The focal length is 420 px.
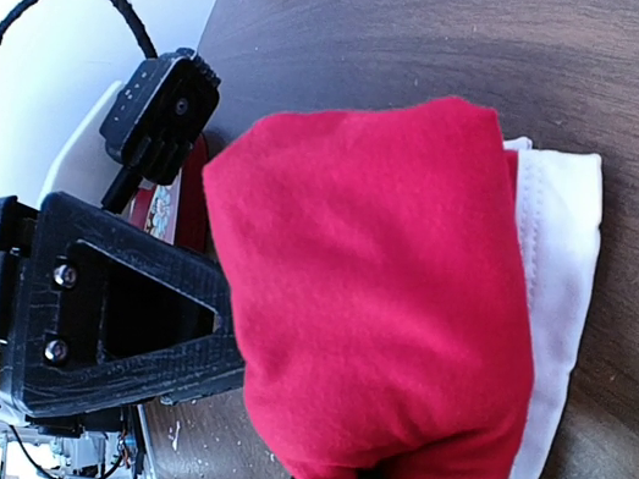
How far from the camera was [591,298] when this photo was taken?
0.079 meters

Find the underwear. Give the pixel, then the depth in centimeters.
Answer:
[375,312], 7.1 centimeters

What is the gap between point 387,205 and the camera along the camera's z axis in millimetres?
73

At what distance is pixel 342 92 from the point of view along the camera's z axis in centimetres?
18.1

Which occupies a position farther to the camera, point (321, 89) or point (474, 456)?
point (321, 89)

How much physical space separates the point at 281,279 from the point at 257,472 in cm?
16.3

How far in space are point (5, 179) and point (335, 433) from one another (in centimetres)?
64.3

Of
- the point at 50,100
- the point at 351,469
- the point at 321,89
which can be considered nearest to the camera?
the point at 351,469

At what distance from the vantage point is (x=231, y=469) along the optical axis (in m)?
0.216

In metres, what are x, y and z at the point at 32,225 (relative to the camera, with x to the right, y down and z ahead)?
(-0.096, -0.005, 0.116)

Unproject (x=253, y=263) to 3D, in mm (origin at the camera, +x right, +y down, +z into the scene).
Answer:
(-12, 4, 77)

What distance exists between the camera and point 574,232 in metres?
0.082

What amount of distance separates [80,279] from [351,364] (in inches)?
3.22

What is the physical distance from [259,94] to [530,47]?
202 mm

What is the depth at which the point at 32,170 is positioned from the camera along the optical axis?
19.82 inches

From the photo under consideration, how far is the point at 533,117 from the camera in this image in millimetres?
98

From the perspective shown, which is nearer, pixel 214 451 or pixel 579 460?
pixel 579 460

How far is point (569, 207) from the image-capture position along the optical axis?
0.083m
